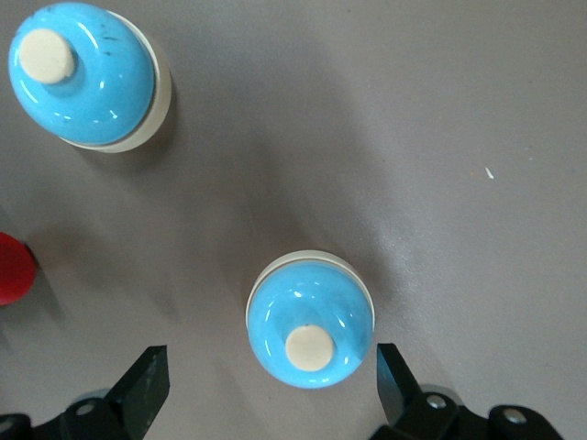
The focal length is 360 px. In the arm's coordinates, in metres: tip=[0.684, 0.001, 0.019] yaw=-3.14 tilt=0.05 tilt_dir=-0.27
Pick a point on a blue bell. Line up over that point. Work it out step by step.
Blue bell: at (309, 321)
Where the gripper would land: (272, 350)
Error right in the picture ≈ 0.018 m
Error up in the picture ≈ 0.020 m
Picture right, in the arm's axes = (cos(yaw), sin(yaw)) = (cos(-3.14), sin(-3.14)) = (-1.000, -0.002)
Picture up, in the arm's axes = (-sin(yaw), cos(yaw)) = (0.002, -1.000)
Move = error right × picture right + error up × picture up = 0.018 × (-1.000, -0.002) + 0.020 × (0.002, -1.000) = (-0.018, -0.020) m
Goal = tip + move = (0.684, 0.001) + (-0.018, -0.020) = (0.666, -0.019) m
Distance to move = √((-0.018)² + (-0.020)²) = 0.027 m
Already lined up (within 0.02 m)? 0.027 ≥ 0.02, so no
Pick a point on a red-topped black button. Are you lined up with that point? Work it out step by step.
Red-topped black button: at (11, 269)
Where the gripper would land: (272, 350)
Error right in the picture ≈ -0.128 m
Error up in the picture ≈ 0.036 m
Picture right, in the arm's axes = (cos(yaw), sin(yaw)) = (cos(-3.14), sin(-3.14)) = (-1.000, -0.002)
Picture up, in the arm's axes = (-sin(yaw), cos(yaw)) = (0.002, -1.000)
Move = error right × picture right + error up × picture up = -0.128 × (-1.000, -0.002) + 0.036 × (0.002, -1.000) = (0.128, -0.036) m
Goal = tip + move = (0.684, 0.001) + (0.128, -0.036) = (0.812, -0.035) m
Distance to move = √(0.128² + (-0.036)²) = 0.133 m
Lined up (within 0.02 m)? 0.133 ≥ 0.02, so no
